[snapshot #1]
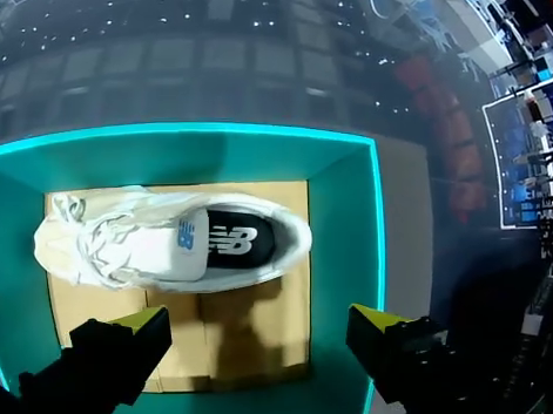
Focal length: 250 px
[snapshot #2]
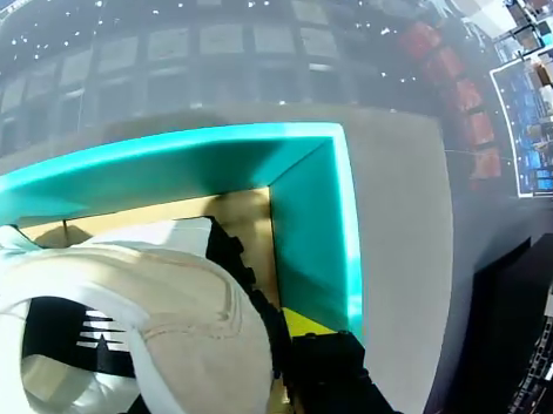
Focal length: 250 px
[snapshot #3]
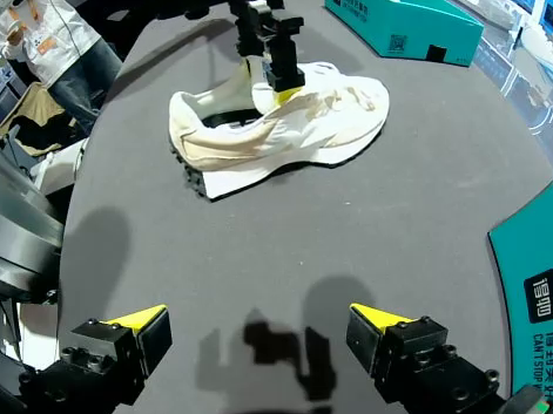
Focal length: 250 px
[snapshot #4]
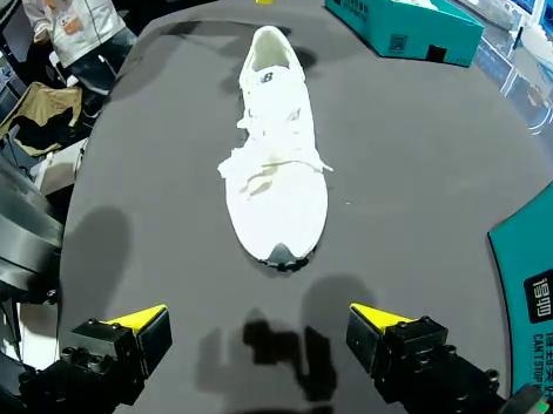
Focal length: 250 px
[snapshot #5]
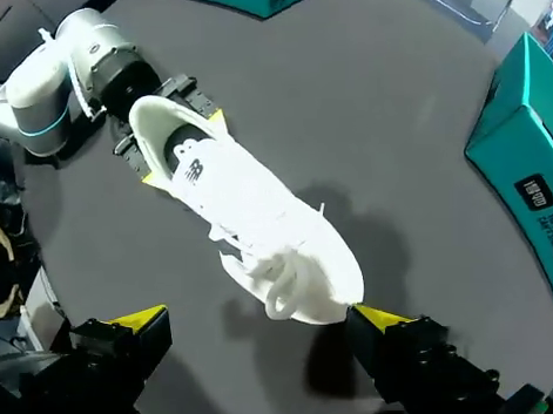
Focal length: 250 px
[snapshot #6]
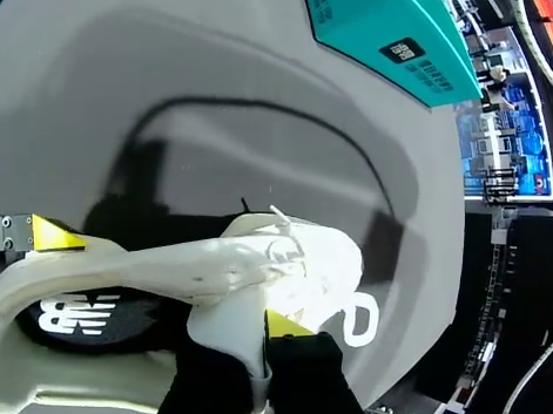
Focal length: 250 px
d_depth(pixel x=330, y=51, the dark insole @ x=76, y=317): 17.9 cm.
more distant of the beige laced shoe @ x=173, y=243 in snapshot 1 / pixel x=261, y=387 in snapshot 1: Pixel x=261, y=387 in snapshot 1.
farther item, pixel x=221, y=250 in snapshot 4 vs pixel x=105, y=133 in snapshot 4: Pixel x=105, y=133 in snapshot 4.
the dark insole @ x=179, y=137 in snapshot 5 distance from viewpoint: 26.4 cm.
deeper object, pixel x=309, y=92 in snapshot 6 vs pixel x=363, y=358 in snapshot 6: Pixel x=363, y=358 in snapshot 6.
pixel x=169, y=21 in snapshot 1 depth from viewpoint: 29.8 cm.
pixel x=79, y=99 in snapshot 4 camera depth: 119.2 cm.
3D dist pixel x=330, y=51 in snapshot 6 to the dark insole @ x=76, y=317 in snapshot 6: 37.9 cm.
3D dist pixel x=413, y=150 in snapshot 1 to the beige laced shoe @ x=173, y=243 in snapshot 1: 44.9 cm.
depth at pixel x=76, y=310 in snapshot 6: 10.1 cm.
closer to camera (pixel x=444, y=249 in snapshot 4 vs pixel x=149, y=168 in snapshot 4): Pixel x=444, y=249 in snapshot 4.
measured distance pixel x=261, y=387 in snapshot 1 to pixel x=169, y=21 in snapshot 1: 57.6 cm.
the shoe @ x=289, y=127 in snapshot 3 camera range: 25.6 cm.
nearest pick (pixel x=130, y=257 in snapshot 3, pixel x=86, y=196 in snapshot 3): Pixel x=130, y=257 in snapshot 3.
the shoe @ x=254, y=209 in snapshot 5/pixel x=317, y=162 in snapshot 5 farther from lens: Pixel x=317, y=162 in snapshot 5.
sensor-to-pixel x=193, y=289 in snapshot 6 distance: 10.4 cm.
